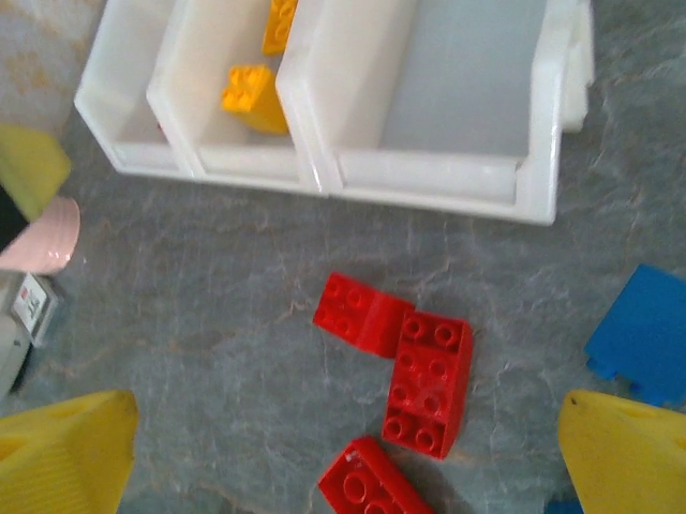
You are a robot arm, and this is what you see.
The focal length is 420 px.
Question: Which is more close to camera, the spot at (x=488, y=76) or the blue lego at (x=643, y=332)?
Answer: blue lego at (x=643, y=332)

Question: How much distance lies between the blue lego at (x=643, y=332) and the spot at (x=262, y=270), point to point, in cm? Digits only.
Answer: 22.3

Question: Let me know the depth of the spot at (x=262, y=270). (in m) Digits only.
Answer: 0.295

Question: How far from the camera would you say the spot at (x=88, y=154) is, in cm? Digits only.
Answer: 48.1

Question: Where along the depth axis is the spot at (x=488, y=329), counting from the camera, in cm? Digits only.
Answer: 20.6

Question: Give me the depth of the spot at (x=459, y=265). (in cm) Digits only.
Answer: 22.0

